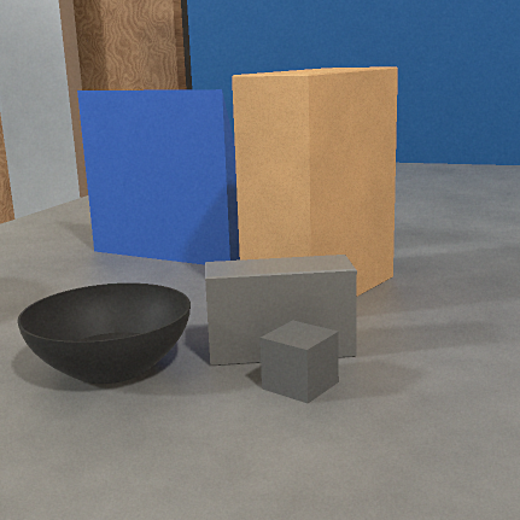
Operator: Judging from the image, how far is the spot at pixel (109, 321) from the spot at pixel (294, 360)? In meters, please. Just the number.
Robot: 0.125
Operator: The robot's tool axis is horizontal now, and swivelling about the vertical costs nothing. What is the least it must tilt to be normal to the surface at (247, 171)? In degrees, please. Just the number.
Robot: 0
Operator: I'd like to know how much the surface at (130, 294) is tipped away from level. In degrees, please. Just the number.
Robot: 73
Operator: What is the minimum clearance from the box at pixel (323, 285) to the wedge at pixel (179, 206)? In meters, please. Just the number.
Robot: 0.144
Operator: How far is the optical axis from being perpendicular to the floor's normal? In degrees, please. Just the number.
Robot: 16
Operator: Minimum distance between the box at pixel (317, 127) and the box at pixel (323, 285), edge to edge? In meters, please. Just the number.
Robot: 0.025
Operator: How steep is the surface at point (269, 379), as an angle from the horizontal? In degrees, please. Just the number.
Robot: 90
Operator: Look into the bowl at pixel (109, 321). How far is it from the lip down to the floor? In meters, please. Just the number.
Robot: 0.024
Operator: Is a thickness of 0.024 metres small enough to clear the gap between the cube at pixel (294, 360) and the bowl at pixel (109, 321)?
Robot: yes
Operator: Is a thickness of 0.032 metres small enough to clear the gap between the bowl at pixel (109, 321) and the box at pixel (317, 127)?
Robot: yes
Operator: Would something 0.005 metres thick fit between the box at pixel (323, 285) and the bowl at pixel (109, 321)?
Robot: yes
